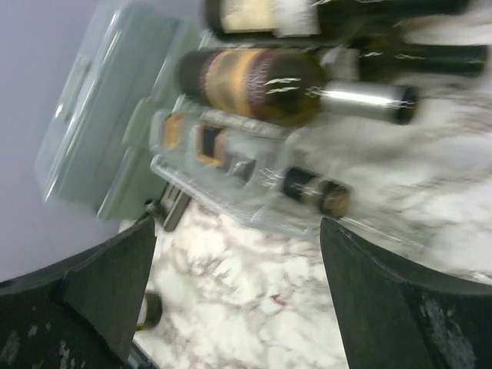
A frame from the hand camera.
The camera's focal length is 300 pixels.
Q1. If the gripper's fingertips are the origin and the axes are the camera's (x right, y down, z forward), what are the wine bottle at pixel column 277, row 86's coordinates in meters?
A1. (0.032, -0.109, 0.119)

